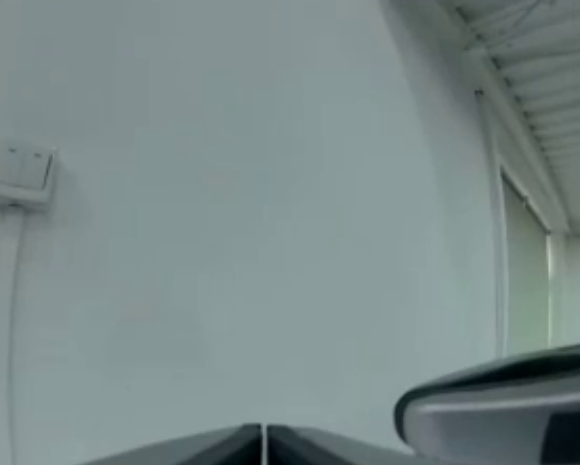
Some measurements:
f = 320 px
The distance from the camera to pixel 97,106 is 436 millimeters.
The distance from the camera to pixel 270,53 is 692 millimeters.
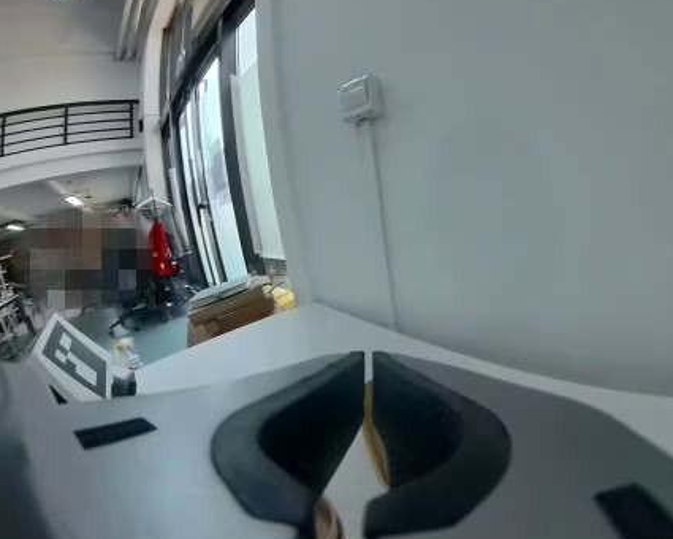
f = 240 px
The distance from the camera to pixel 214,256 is 2162 millimeters.
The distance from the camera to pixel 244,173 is 1459 millimeters.
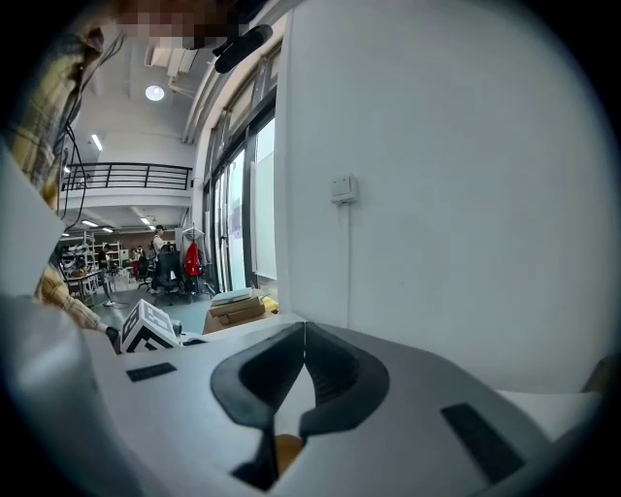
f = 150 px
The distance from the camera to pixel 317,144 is 520 millimeters.
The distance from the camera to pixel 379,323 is 402 millimeters.
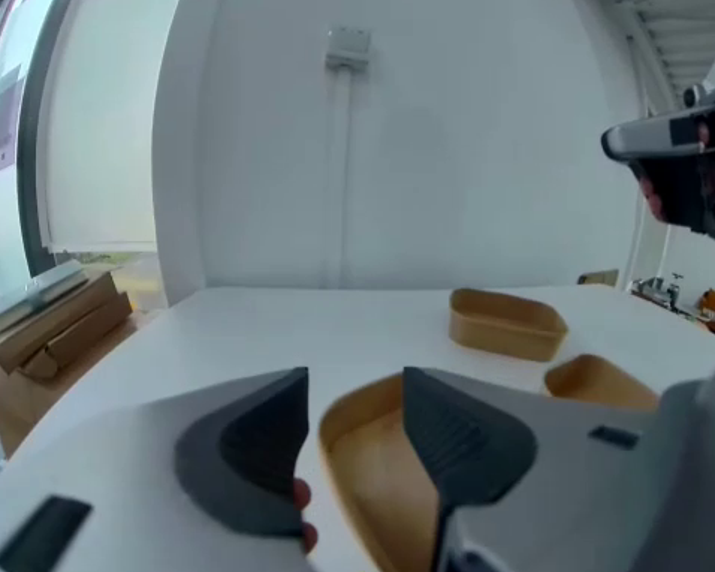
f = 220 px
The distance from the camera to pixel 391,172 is 430 millimeters.
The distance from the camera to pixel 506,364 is 258 millimeters.
